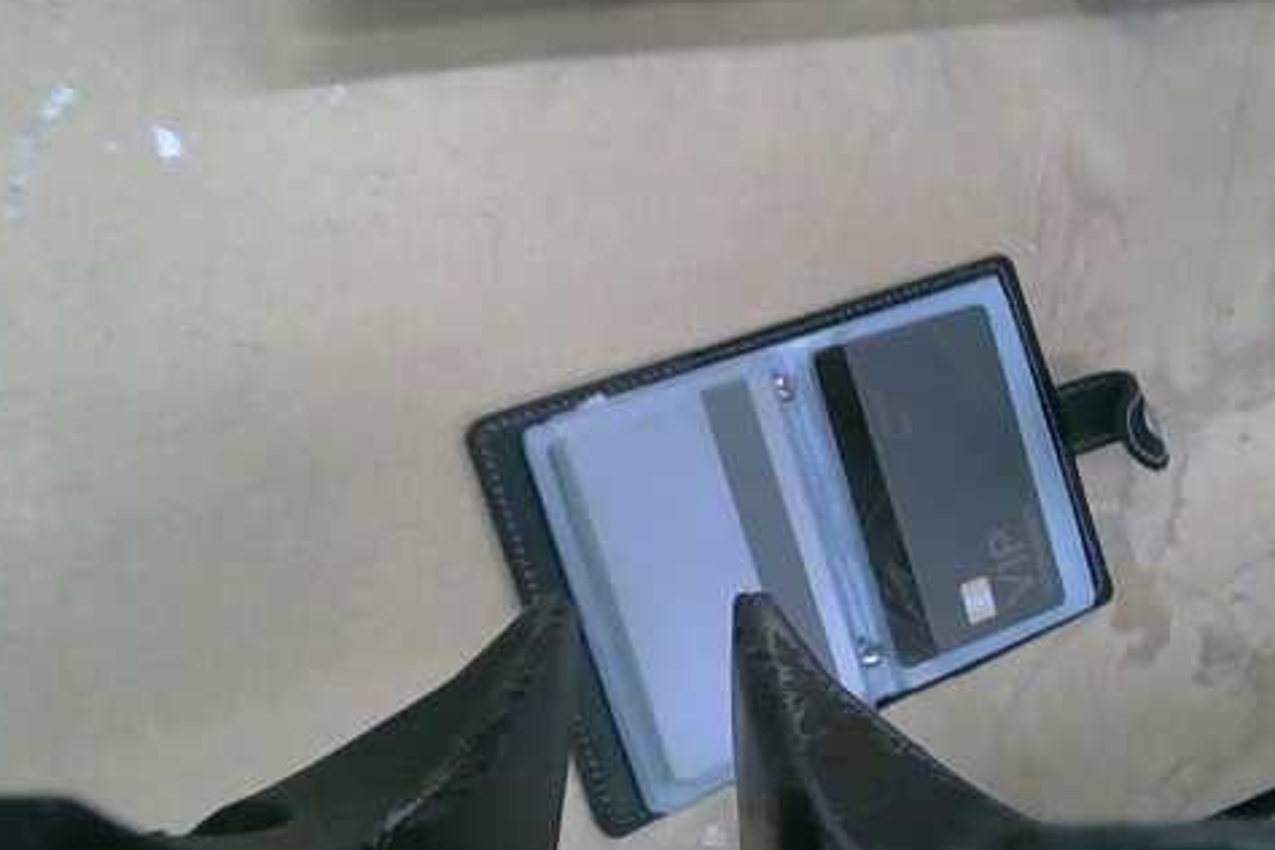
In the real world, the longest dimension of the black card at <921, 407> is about 83 mm.
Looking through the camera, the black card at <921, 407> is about 274 mm away.
